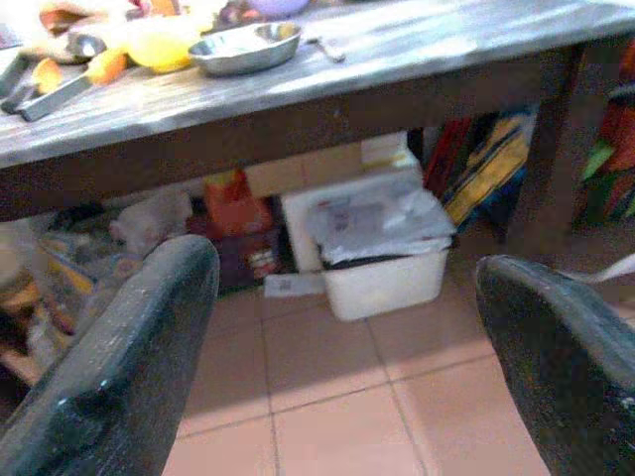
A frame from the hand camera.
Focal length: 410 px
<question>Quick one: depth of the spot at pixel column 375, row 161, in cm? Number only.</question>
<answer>109.1</answer>
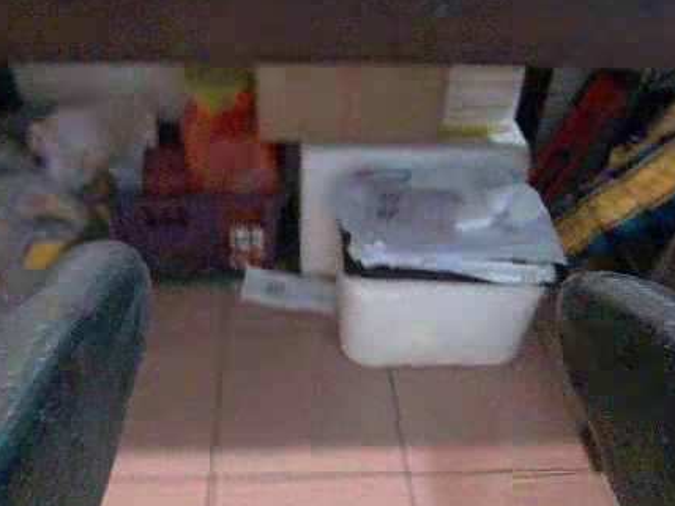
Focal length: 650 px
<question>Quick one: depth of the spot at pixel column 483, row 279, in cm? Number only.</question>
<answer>90.5</answer>
